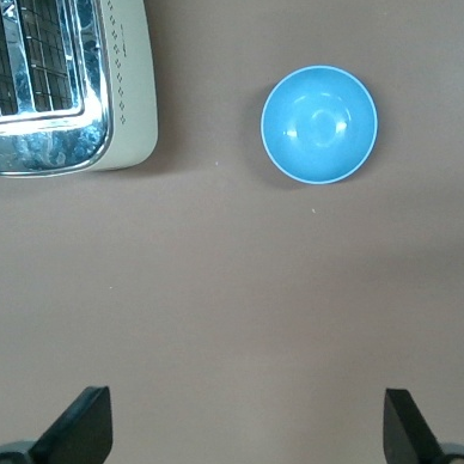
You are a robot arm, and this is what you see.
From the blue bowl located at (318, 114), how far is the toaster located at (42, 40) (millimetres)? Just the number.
311
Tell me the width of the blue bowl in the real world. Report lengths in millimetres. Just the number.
138
